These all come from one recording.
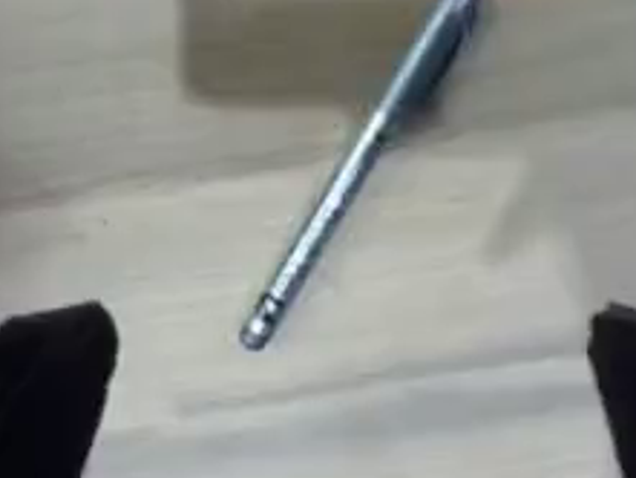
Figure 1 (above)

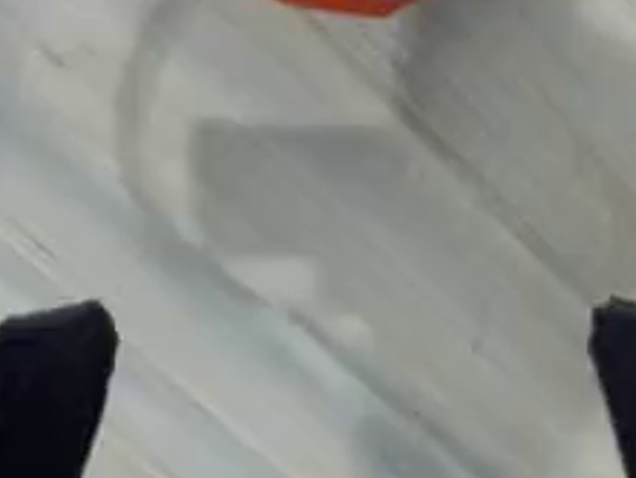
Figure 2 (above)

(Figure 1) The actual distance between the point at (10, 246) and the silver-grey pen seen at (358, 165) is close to 122 mm.
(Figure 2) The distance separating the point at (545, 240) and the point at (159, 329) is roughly 162 mm.
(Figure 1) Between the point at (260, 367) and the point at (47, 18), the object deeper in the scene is the point at (260, 367).
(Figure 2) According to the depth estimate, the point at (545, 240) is 420 mm from the camera.
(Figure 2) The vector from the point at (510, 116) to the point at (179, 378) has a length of 174 mm.
